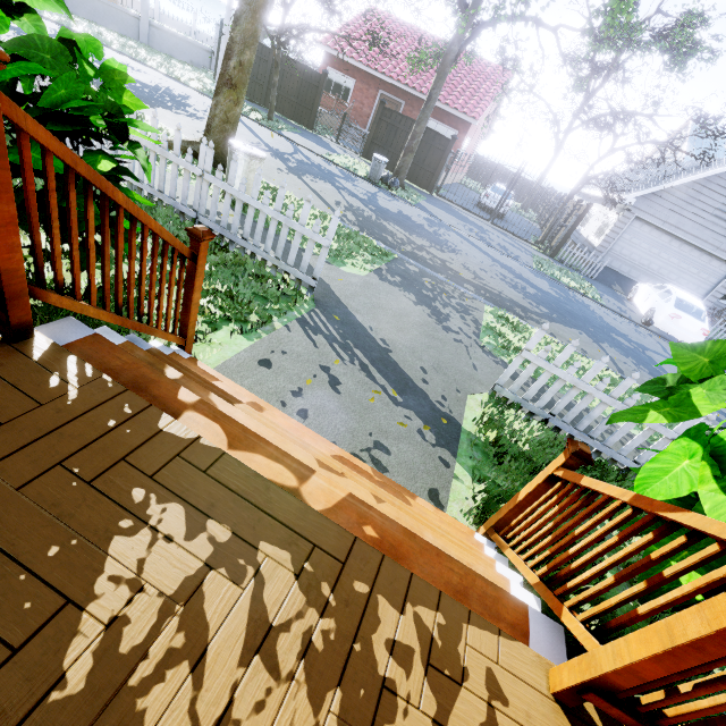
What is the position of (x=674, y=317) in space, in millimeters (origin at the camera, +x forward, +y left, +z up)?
(12844, -11018, 1626)

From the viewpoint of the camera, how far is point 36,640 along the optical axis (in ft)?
3.34

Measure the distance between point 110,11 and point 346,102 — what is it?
12953 mm

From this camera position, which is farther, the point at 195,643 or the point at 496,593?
the point at 496,593

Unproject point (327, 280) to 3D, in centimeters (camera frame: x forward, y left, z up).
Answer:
(570, 56, 129)

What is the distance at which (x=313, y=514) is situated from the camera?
1627 millimetres

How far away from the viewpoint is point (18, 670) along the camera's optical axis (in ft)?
3.16

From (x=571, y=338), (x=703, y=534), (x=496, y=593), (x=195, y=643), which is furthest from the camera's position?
(x=571, y=338)

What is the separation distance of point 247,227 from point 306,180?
686cm

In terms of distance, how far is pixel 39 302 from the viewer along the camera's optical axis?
9.79ft

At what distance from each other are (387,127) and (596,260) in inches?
460

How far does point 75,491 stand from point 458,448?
3.13 meters

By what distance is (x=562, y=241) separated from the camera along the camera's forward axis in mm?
16906

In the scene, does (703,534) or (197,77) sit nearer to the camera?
(703,534)

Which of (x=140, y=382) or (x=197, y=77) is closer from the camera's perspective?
(x=140, y=382)

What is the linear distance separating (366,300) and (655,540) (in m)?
4.74

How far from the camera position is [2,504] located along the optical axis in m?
1.22

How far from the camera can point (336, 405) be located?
11.2ft

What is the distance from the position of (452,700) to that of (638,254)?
22.1m

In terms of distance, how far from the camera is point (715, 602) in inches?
42.4

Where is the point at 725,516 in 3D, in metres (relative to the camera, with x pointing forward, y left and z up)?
(1.43, -1.43, -0.60)

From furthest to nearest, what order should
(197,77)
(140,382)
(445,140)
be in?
(197,77) > (445,140) > (140,382)

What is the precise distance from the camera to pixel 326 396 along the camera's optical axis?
3463 mm
